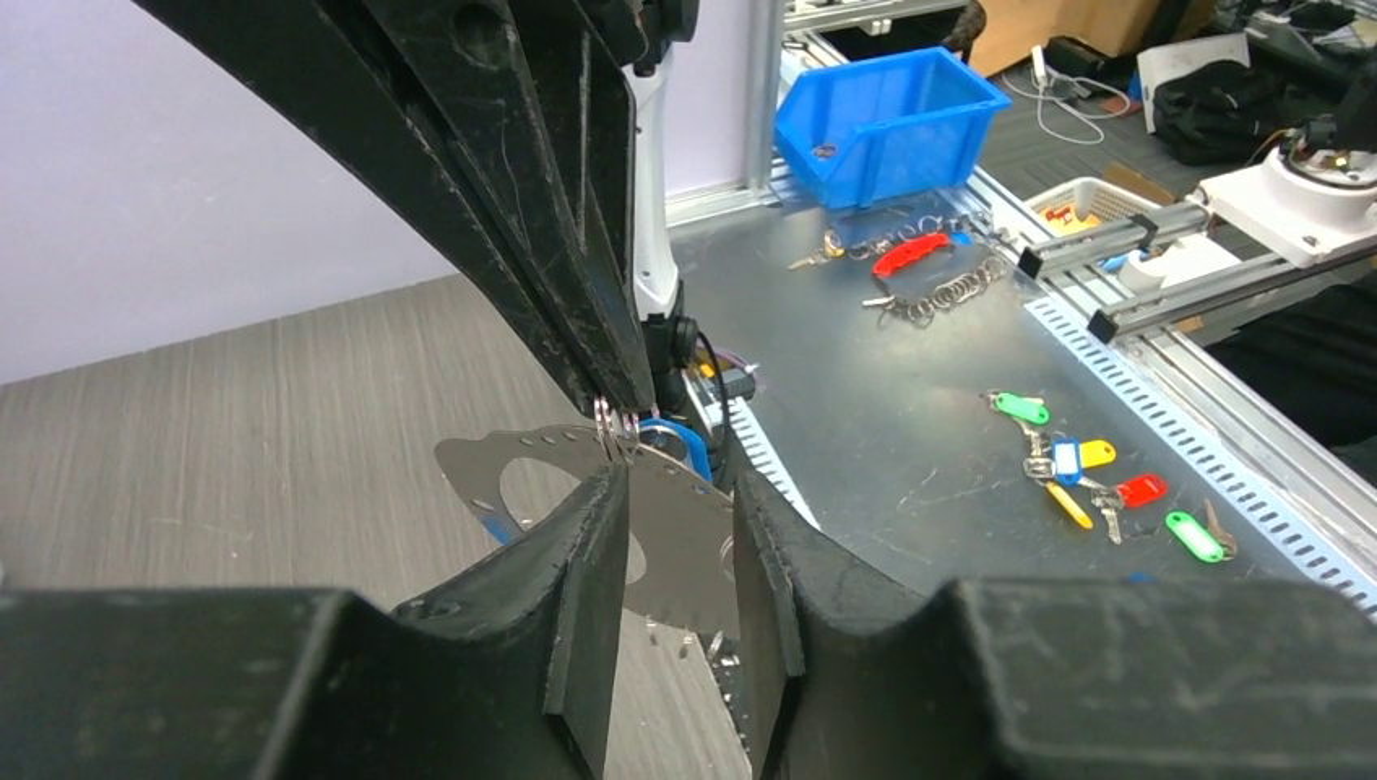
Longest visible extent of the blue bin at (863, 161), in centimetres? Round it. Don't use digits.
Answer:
Twenty-seven centimetres.
